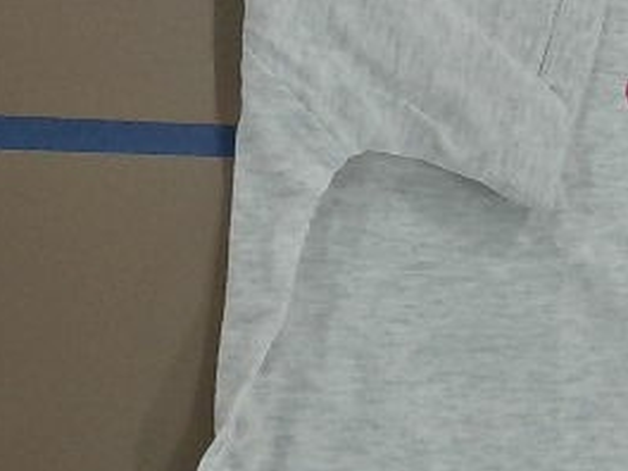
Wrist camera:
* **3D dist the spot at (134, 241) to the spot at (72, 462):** 0.063 m
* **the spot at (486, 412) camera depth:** 0.339 m
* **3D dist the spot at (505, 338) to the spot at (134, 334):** 0.114 m
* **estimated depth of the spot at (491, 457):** 0.337 m
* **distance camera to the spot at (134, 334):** 0.312 m
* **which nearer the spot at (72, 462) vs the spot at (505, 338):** the spot at (72, 462)
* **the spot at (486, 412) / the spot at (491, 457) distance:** 0.013 m
